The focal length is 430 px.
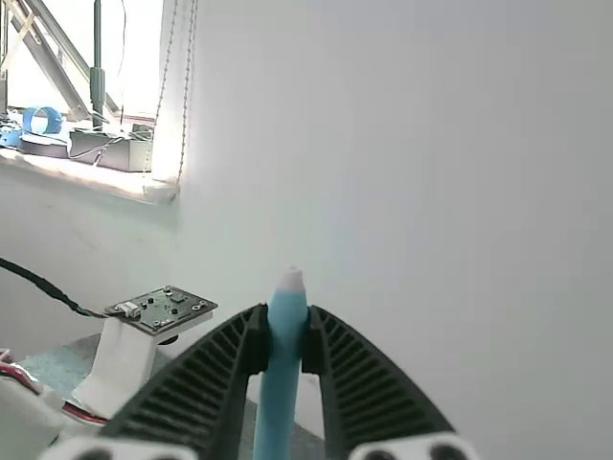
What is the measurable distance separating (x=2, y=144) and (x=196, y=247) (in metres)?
0.466

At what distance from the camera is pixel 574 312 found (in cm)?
38.4

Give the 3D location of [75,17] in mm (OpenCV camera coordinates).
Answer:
(-556, -491, 996)

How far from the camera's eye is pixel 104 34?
0.793m

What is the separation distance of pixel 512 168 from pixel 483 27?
0.419ft

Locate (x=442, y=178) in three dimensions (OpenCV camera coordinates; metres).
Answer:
(0.123, -0.051, 0.424)

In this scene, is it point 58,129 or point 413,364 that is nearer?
point 413,364

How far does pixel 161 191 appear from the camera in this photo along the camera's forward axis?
60.9cm

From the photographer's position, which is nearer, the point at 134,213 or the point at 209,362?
the point at 209,362

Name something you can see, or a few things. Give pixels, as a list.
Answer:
- light-blue pen [284,384]

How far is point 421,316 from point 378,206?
12.4 cm

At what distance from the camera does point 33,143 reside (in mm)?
723

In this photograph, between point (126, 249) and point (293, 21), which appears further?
point (126, 249)

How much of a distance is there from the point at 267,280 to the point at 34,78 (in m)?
1.047

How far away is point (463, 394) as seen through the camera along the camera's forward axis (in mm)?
442

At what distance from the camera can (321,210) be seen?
0.497 meters

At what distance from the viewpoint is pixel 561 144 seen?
0.368m

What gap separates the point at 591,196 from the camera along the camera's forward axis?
36.4 centimetres
